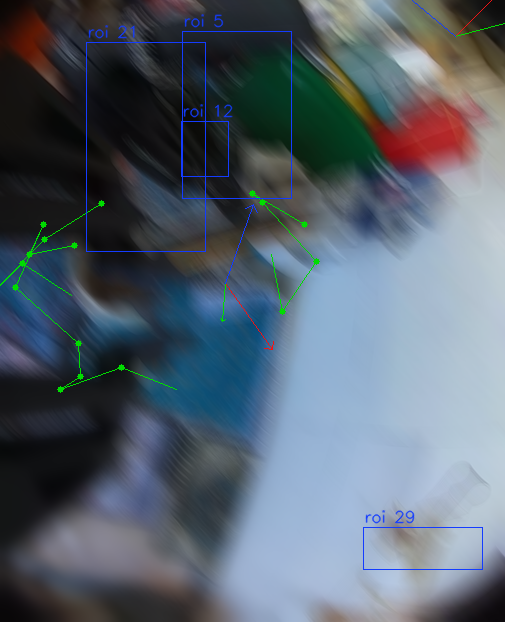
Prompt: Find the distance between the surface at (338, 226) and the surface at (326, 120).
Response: about 8.4 inches

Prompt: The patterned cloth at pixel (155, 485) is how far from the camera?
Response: about 9.0 inches

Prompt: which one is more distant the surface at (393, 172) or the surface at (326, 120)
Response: the surface at (326, 120)

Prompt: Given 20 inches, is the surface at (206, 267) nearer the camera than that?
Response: yes

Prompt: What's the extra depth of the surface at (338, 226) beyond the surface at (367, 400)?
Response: about 1.4 inches

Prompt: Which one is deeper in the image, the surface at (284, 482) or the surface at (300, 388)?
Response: the surface at (300, 388)

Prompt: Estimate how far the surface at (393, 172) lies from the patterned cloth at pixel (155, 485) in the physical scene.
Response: about 18.3 inches

